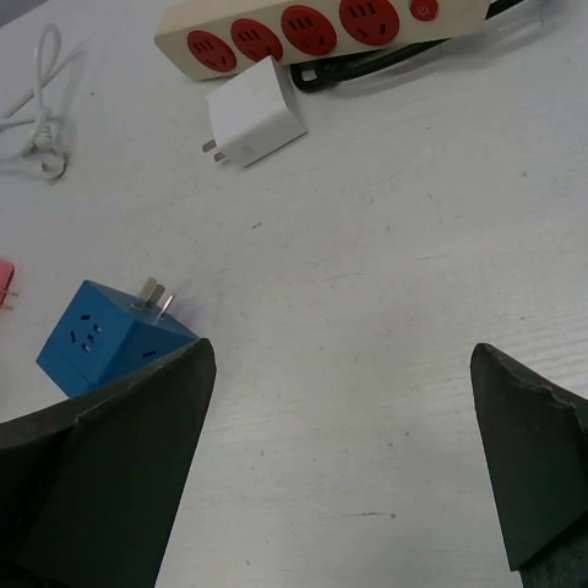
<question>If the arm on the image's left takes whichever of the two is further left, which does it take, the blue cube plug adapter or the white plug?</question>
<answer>the blue cube plug adapter</answer>
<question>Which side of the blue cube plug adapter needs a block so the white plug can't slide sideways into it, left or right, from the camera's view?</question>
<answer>right</answer>
